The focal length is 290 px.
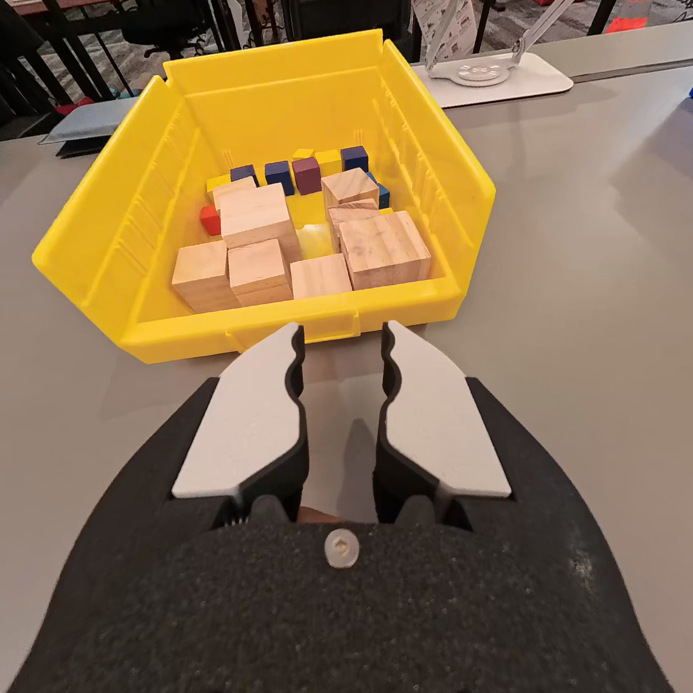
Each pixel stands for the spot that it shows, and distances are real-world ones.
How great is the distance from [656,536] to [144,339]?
11.24 inches

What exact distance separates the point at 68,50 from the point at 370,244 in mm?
2914

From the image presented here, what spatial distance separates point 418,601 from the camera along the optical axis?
4.3 centimetres

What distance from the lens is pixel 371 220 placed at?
0.204 meters

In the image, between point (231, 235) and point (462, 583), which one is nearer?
point (462, 583)

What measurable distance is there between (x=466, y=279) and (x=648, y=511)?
5.83 inches

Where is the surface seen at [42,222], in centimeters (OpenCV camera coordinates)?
(-35.5, -14.5, 34.0)

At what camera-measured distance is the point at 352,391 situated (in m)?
0.195

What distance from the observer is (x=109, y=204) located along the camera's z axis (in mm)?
177

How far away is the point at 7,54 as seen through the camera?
2.656 ft

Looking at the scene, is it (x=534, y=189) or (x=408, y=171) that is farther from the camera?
(x=534, y=189)

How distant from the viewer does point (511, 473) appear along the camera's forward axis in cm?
6.5

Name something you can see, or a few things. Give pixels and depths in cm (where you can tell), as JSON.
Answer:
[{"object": "grey table", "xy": [562, 262], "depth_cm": 23.8}, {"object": "yellow box", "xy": [292, 315]}]

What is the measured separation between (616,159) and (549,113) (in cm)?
12.4

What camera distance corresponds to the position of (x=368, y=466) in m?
0.169

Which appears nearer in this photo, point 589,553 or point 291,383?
point 589,553

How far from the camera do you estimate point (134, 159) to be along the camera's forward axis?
20.7 centimetres

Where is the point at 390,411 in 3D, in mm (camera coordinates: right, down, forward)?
(12, 18, 80)
